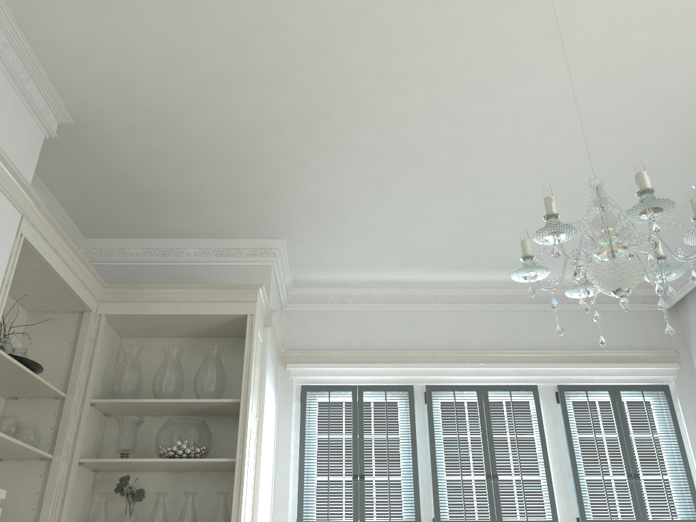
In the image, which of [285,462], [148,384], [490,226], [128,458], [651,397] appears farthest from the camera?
[651,397]

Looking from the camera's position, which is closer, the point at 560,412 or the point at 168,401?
the point at 168,401

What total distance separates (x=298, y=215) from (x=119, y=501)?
2.02 meters

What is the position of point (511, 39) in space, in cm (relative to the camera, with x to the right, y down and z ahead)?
(73, -99, 271)

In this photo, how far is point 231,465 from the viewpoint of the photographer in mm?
3418

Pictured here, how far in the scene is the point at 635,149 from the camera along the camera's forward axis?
341cm

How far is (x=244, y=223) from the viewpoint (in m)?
4.09

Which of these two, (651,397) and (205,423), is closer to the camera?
(205,423)

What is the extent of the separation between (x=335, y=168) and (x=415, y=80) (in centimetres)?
81

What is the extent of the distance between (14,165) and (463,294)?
3.45 meters

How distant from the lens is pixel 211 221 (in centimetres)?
405

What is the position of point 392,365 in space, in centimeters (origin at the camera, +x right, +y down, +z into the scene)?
(35, 81, 472)

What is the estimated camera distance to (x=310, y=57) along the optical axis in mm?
2797

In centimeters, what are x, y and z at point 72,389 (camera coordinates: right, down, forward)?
(-153, 72, 337)

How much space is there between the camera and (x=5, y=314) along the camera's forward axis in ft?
10.3

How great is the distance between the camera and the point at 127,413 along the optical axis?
3.67 metres

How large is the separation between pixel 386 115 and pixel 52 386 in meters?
2.26

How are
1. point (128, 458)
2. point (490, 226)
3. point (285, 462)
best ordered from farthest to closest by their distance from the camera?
point (285, 462) → point (490, 226) → point (128, 458)

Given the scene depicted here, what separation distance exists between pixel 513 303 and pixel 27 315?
3545mm

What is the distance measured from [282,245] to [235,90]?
4.96 ft

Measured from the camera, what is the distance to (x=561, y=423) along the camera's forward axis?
4.60 m

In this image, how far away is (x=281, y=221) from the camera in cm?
407

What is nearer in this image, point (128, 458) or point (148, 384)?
point (128, 458)
